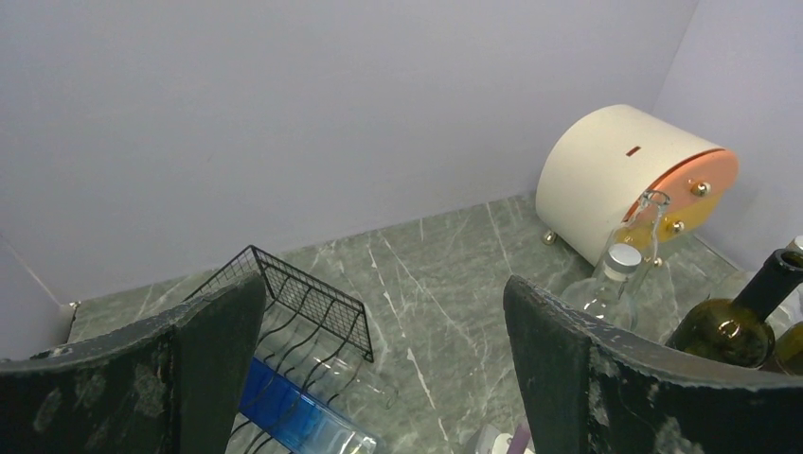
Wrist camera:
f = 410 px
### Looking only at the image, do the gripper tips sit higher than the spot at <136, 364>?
Yes.

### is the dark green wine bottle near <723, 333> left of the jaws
no

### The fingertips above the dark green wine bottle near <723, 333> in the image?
Yes.

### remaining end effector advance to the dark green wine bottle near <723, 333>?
9.6 centimeters ahead.

